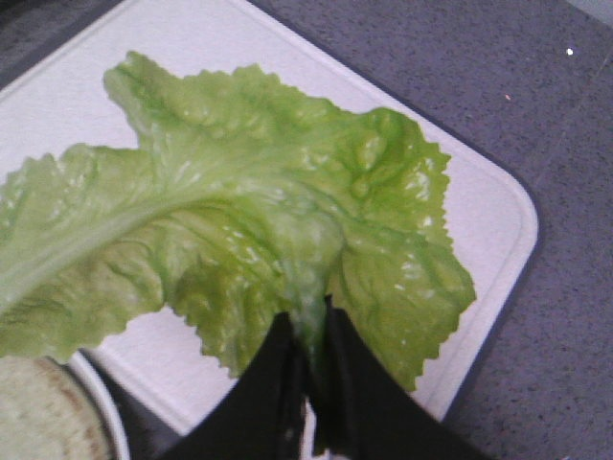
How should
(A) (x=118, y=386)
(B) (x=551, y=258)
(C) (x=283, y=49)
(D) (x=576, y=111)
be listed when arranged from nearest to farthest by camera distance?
(A) (x=118, y=386), (B) (x=551, y=258), (C) (x=283, y=49), (D) (x=576, y=111)

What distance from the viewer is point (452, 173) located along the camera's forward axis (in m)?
0.29

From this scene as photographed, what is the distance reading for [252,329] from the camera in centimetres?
12.6

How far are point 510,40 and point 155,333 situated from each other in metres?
0.32

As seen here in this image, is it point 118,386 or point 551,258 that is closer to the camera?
point 118,386

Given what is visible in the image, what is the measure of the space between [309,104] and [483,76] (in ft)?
0.78

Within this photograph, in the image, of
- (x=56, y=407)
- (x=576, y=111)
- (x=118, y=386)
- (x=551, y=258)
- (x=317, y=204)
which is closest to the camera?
(x=317, y=204)

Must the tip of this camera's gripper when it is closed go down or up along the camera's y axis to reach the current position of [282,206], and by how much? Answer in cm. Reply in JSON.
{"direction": "up", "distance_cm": 3.5}

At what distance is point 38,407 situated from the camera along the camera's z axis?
19.3cm

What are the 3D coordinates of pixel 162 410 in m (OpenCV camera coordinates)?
(-0.064, 0.087, 0.217)

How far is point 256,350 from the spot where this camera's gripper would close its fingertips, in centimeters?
1.8

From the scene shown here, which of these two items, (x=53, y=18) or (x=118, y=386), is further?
(x=53, y=18)

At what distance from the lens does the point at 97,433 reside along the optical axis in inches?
7.76

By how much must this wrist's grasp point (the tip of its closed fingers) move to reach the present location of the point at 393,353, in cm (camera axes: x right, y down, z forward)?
(2.1, 0.4, 1.0)

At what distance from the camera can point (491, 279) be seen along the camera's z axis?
0.872ft

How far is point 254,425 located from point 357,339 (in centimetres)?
3.5

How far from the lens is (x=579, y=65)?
1.156ft

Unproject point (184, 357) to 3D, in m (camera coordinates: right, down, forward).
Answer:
(-0.057, 0.067, 0.227)

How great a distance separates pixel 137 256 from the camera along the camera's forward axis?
0.12 m

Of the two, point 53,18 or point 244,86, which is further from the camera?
point 53,18

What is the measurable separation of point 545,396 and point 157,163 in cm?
23.4

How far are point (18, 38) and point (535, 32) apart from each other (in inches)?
14.12

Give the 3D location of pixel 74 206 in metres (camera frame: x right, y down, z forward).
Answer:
(-0.060, -0.003, 0.124)

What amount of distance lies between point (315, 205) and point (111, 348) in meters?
0.15

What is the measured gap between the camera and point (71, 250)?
0.394 ft

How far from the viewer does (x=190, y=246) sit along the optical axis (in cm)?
12.7

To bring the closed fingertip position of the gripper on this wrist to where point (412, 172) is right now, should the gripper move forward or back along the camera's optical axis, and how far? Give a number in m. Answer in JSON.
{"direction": "forward", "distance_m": 0.026}
